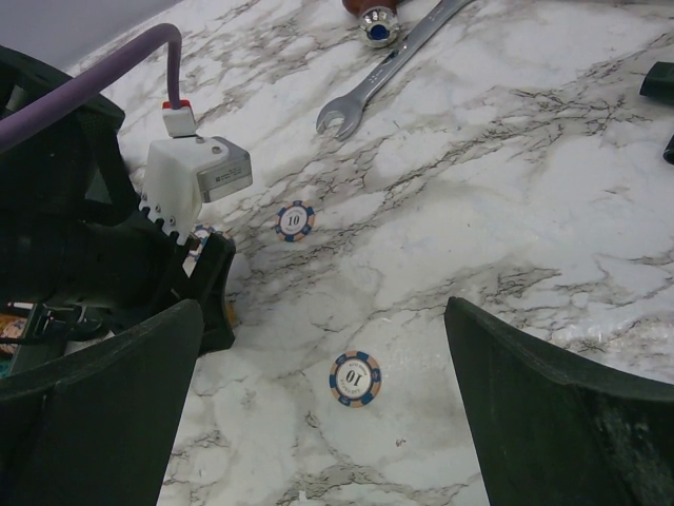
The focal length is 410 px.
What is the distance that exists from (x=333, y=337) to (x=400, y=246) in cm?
8.9

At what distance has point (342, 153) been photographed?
38.2cm

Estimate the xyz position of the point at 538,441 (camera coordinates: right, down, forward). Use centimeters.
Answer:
(4.0, 3.8, 8.3)

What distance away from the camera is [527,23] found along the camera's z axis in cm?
34.5

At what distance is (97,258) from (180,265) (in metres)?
0.05

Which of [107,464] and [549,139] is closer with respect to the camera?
[107,464]

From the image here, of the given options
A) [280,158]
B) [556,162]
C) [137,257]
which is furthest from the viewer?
[280,158]

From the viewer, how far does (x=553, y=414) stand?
0.252 ft

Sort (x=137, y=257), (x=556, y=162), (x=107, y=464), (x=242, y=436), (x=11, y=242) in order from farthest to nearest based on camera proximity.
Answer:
(x=242, y=436)
(x=556, y=162)
(x=137, y=257)
(x=11, y=242)
(x=107, y=464)

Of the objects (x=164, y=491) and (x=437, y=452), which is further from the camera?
(x=164, y=491)

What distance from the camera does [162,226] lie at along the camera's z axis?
0.917ft

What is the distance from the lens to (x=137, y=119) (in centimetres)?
55.4

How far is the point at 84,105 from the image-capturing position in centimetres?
19.2

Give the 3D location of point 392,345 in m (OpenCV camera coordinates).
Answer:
(0.038, 0.066, 0.302)

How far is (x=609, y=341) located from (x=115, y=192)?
30.5 centimetres

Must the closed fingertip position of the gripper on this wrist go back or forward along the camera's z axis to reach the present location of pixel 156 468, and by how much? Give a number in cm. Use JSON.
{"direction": "back", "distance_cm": 3.6}

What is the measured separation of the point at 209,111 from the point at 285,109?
115 millimetres

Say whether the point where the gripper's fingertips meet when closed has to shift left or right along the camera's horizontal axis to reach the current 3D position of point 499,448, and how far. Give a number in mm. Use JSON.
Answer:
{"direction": "right", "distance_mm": 46}

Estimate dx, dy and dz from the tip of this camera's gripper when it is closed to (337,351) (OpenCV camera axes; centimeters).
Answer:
(0.4, 5.4, 17.0)

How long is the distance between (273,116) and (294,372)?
0.27m

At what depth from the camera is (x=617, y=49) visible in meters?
0.30

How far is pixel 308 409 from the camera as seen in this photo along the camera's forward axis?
1.027 ft

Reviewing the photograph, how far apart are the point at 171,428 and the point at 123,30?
2.448 ft

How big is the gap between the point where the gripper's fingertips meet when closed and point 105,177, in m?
0.16

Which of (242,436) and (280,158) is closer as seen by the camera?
(242,436)

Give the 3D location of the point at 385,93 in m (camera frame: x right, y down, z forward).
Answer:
(0.043, -0.151, 0.385)

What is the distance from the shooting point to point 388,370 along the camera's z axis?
11.71 inches
